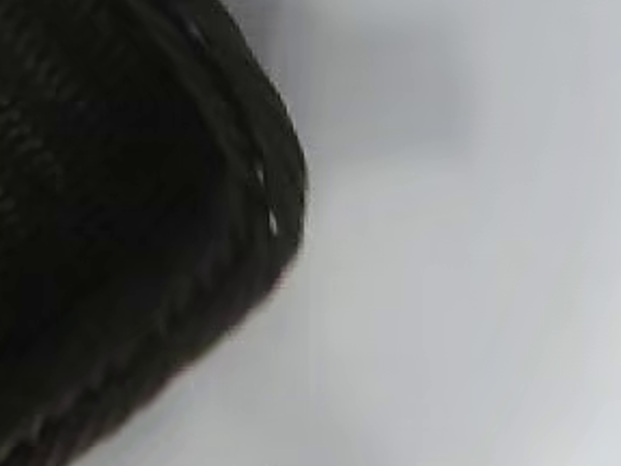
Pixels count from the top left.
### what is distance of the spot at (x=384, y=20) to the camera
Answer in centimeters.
32.0cm.

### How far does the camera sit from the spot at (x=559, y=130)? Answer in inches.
12.2in.

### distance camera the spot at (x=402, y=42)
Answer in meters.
0.319m.

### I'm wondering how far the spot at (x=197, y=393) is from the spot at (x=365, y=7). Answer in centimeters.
12.1cm.

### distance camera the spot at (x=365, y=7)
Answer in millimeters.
322mm.

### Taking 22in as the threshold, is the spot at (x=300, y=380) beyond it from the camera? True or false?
False.

